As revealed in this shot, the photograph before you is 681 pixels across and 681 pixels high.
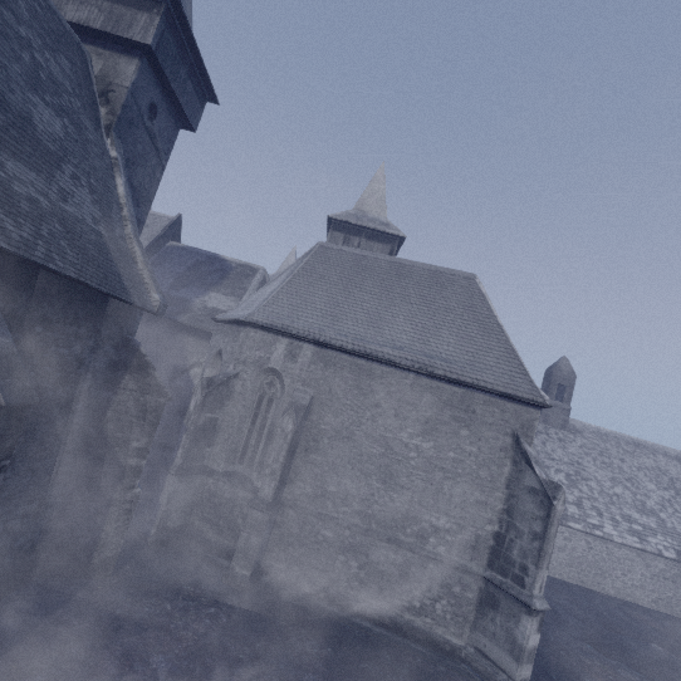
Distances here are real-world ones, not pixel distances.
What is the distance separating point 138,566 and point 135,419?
4414 millimetres

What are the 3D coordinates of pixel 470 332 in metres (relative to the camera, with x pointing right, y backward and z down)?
(4.52, -14.31, -0.29)

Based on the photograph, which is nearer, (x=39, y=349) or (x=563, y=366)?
(x=39, y=349)

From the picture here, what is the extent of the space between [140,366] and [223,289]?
11.5m

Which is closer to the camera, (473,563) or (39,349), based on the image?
(39,349)

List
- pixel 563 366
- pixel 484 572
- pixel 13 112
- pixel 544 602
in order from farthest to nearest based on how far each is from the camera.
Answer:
pixel 563 366 > pixel 484 572 > pixel 544 602 > pixel 13 112

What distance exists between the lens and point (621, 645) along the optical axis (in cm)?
1632

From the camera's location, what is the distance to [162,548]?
12425mm

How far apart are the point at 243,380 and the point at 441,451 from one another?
22.9 feet

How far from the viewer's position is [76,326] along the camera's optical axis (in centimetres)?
816

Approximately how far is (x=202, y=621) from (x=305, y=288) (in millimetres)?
10887

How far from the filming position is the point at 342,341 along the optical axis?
1357 cm

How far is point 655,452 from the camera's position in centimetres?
2915

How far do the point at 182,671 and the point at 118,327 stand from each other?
7.58 metres

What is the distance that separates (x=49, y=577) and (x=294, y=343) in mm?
8993

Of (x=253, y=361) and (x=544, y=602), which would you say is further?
(x=253, y=361)

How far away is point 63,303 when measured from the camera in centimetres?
762

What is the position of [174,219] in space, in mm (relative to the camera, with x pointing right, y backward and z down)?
(-9954, -23447, -7230)

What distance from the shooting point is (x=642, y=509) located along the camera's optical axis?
969 inches

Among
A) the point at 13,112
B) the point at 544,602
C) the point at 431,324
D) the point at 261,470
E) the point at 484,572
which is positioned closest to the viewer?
the point at 13,112

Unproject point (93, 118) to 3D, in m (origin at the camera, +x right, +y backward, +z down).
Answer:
(-6.48, -10.20, -5.82)

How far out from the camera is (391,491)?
12606 millimetres

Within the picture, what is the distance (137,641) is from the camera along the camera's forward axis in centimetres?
841
